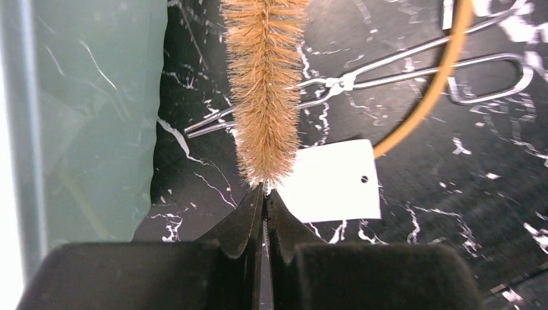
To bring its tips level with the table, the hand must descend 7.7 centimetres.
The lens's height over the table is 21.0 centimetres.
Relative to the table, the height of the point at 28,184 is 1.5 centimetres.
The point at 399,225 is 0.0 centimetres above the table.
